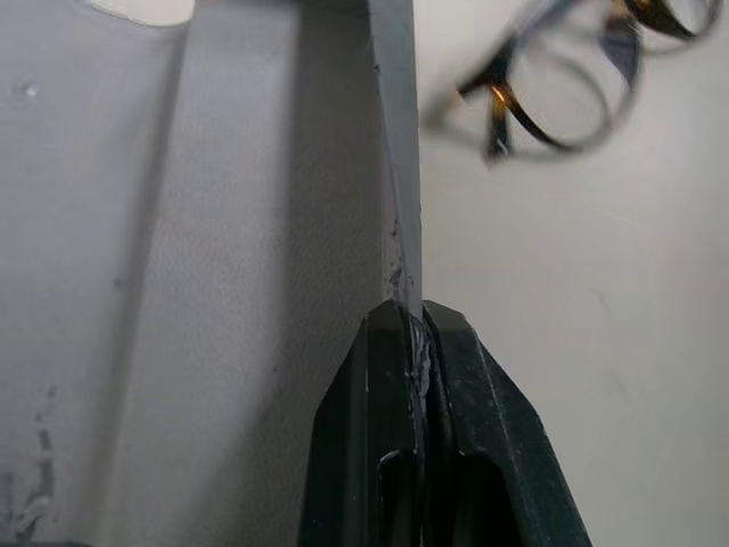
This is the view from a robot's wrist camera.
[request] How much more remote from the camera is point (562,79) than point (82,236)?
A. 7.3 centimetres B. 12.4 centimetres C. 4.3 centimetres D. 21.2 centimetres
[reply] C
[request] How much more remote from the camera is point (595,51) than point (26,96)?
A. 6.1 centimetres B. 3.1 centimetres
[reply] B
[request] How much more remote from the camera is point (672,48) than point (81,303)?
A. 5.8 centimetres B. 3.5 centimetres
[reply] A
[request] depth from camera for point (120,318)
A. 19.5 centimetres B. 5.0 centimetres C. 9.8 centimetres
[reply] C
